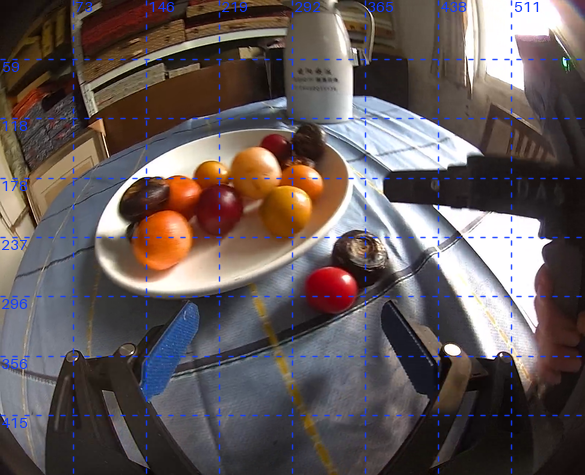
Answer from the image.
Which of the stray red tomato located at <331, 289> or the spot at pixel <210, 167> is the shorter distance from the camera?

Looking at the stray red tomato located at <331, 289> and the spot at pixel <210, 167>, what sits nearer the lens is the stray red tomato located at <331, 289>.

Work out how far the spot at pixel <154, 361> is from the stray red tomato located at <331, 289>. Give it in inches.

The stray red tomato located at <331, 289> lies at a distance from the spot at pixel <154, 361> of about 3.8 inches.

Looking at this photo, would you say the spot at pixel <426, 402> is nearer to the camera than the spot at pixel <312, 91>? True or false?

True

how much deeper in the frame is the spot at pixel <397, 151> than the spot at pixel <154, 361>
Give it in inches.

The spot at pixel <397, 151> is more remote from the camera than the spot at pixel <154, 361> by 9.2 inches.

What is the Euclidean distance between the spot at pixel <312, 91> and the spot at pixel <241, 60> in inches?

Between the spot at pixel <312, 91> and the spot at pixel <241, 60>, the distance is 33.0 inches.

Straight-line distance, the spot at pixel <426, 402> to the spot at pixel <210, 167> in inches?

The Euclidean distance from the spot at pixel <426, 402> to the spot at pixel <210, 167> measures 10.1 inches.

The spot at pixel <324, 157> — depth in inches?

The picture puts the spot at pixel <324, 157> at a depth of 8.9 inches.

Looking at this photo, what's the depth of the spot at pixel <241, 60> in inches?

From the lens, the spot at pixel <241, 60> is about 32.7 inches away.

